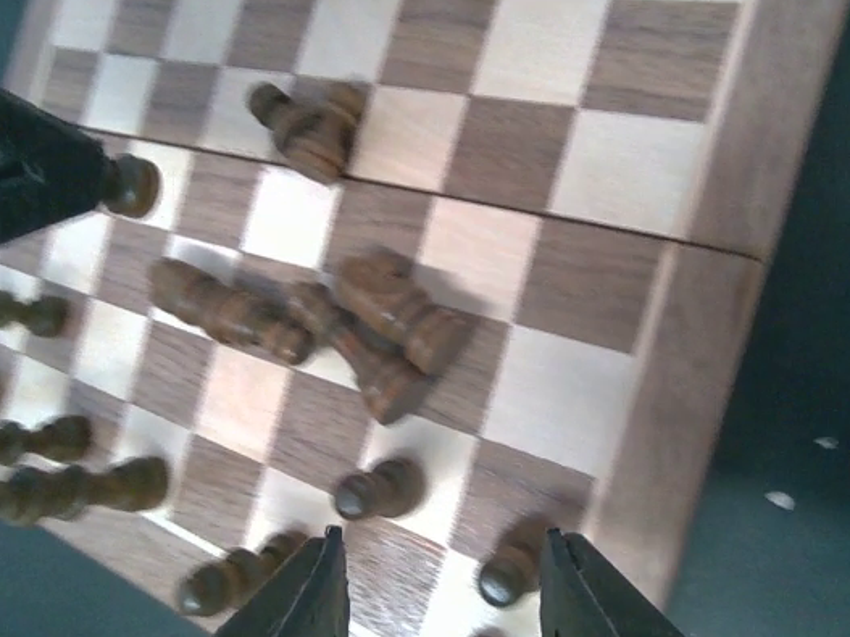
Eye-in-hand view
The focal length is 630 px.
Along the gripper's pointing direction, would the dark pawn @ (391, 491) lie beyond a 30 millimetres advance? yes
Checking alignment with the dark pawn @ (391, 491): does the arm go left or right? left
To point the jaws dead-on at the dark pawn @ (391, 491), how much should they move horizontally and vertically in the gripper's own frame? left: 12 millimetres and down: 27 millimetres
